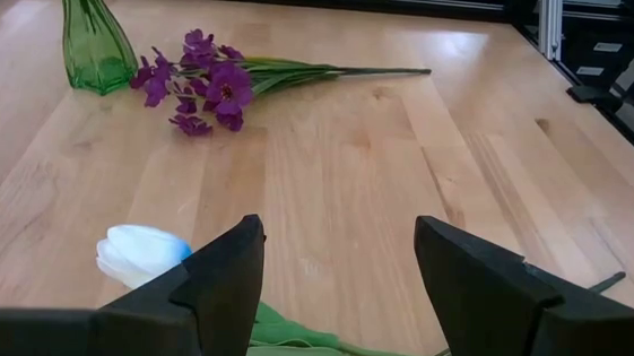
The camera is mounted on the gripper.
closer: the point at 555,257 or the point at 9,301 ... The point at 9,301
